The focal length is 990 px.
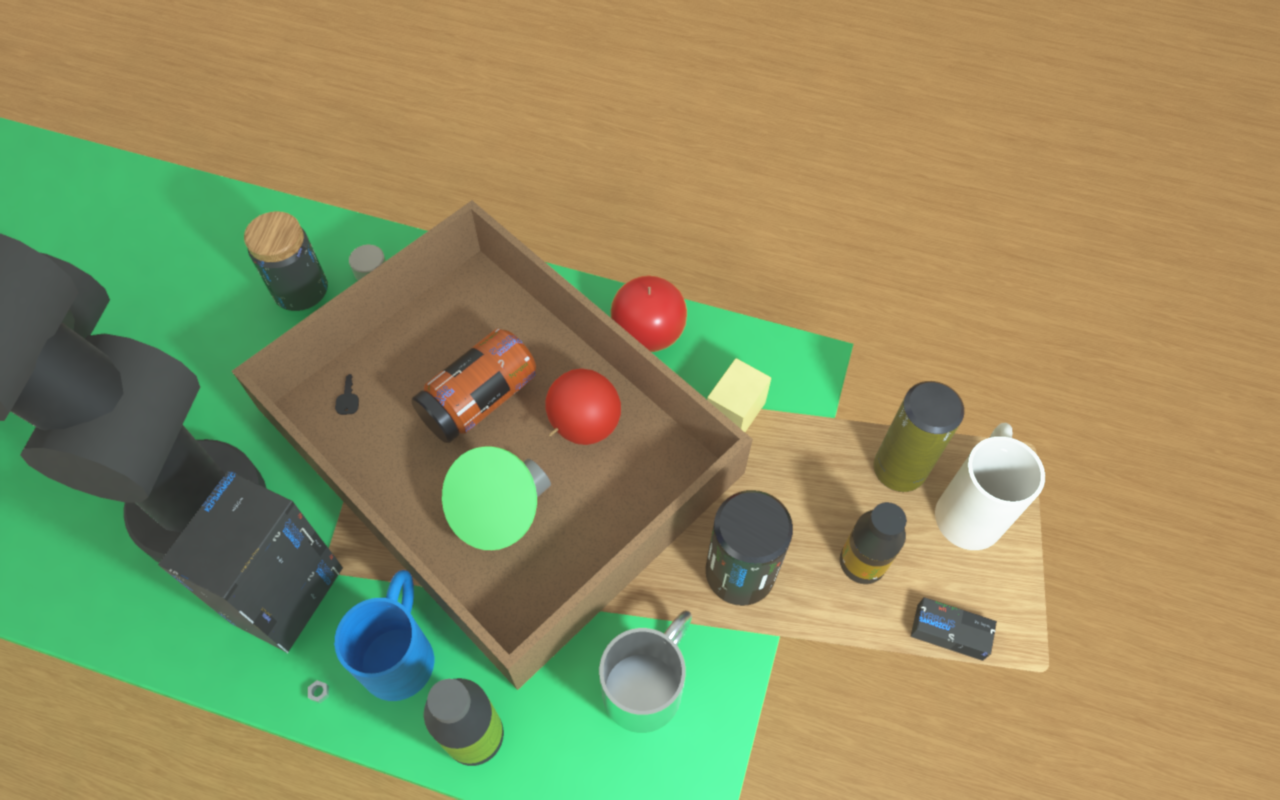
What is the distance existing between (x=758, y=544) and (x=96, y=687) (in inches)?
57.83

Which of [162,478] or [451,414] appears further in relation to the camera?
[451,414]

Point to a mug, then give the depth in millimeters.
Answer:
[644,676], 879 millimeters

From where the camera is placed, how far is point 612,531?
0.945m

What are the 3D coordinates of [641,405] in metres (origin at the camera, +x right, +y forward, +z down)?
(0.002, 1.012, 0.006)

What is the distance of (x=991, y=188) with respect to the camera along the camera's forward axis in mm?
2324

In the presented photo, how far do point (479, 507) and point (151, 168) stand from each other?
2.056 ft

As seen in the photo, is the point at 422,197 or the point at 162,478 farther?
the point at 422,197

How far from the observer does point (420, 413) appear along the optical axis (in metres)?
0.972

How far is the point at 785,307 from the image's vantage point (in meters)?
2.156

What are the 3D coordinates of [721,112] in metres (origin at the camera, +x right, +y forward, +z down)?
(0.201, 2.436, -0.709)

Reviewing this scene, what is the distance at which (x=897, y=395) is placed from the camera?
205.1 centimetres

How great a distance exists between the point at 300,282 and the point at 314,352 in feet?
0.262

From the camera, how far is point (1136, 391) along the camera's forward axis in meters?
2.059

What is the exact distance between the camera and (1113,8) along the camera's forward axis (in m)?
2.629

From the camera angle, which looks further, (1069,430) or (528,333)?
(1069,430)

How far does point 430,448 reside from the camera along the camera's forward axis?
0.986 m

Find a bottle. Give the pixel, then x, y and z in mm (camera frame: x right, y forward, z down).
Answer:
(463, 721), at (-133, 746, 243)

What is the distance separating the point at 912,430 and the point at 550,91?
184.6cm
